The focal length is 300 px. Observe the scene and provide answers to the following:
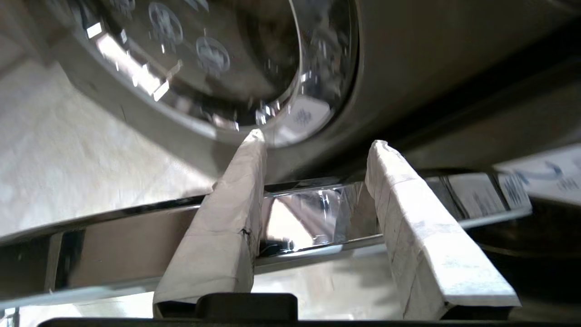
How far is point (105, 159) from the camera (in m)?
0.853

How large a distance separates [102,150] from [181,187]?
0.241 meters

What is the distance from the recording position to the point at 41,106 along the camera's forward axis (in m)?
0.827

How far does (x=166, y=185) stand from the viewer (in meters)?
0.893

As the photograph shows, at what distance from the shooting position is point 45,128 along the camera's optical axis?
0.820 meters

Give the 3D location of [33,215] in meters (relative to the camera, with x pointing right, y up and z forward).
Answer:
(-0.651, -0.132, 0.770)

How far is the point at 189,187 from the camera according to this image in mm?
912

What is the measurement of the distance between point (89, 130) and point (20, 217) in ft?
0.897

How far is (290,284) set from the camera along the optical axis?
900 millimetres

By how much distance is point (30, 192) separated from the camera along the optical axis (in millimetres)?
779

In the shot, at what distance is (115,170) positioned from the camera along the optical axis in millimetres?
855

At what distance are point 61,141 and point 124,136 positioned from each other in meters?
0.153

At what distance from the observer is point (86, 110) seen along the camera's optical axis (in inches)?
33.95

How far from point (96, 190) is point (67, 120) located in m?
0.214

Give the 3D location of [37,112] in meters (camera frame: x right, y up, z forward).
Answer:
(-0.681, 0.142, 0.822)

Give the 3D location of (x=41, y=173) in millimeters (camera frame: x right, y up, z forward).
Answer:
(-650, -24, 796)
